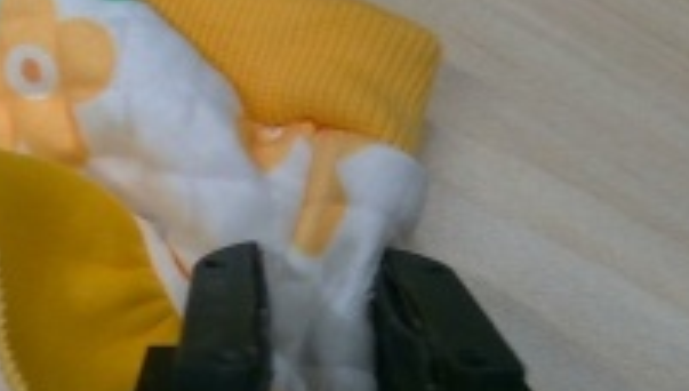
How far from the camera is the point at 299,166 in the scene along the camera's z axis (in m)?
0.106

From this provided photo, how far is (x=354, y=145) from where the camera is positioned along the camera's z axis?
10.7 centimetres

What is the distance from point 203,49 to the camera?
11.4cm

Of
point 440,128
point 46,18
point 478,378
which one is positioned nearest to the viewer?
point 478,378

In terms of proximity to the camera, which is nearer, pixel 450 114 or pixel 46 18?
pixel 46 18

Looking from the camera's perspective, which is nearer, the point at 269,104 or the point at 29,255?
the point at 29,255

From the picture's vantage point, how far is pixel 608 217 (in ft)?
0.406

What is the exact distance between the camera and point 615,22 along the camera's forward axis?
13.8 centimetres

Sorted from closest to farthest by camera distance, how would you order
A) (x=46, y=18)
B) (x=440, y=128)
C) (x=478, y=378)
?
1. (x=478, y=378)
2. (x=46, y=18)
3. (x=440, y=128)

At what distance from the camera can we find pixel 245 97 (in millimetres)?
111

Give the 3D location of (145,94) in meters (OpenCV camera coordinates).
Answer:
(-0.028, -0.014, 0.104)

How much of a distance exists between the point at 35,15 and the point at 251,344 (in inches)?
2.68

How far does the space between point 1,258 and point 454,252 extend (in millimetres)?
69

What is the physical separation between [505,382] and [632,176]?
67 mm

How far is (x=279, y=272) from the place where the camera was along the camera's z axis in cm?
9.1

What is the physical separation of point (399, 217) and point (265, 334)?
0.025 meters

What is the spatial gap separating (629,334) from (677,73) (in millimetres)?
46

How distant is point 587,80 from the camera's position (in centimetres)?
13.4

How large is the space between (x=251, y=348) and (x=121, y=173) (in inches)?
1.85

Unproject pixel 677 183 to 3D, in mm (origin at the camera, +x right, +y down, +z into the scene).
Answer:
(52, -1, 126)

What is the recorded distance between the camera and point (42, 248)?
0.272 ft

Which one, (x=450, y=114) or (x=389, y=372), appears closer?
(x=389, y=372)

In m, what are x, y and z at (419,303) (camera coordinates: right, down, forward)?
(0.008, 0.012, 0.081)
